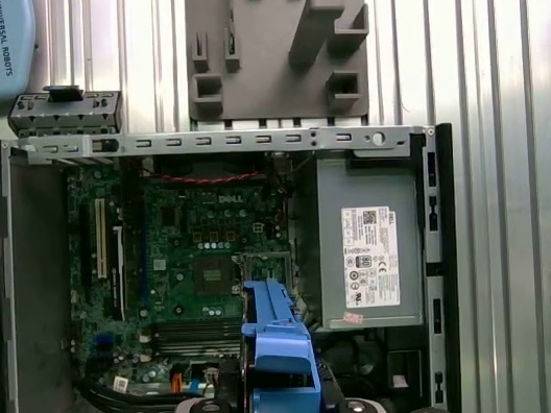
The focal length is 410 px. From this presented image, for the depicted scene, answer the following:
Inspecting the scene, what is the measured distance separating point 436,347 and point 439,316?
0.024 meters

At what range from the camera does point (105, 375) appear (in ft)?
1.377

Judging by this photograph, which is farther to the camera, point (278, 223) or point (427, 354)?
point (278, 223)

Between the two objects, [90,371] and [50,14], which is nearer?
[90,371]

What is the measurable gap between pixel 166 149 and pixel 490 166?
389 millimetres

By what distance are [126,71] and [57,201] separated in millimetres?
167

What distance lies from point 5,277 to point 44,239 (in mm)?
93

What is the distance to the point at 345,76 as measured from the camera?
0.445 m

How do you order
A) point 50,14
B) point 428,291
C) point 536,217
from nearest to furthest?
point 428,291 → point 50,14 → point 536,217

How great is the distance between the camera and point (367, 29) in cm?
44.4

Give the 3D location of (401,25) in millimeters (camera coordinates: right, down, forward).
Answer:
(148, -213, 495)

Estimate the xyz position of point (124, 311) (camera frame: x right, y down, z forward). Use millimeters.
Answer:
(-140, 98, 375)

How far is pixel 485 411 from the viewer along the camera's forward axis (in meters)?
0.493

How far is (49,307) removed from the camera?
0.394 metres

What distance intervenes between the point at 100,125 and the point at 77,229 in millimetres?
154

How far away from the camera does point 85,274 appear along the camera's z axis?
43.5 centimetres

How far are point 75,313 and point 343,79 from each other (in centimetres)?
38.6

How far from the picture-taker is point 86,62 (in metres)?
0.461

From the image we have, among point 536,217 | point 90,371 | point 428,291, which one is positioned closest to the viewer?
point 428,291

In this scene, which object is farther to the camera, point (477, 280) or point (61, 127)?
point (477, 280)

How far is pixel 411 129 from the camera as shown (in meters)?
0.316

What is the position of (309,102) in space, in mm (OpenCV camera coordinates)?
(38, -119, 476)

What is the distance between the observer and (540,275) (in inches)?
19.73
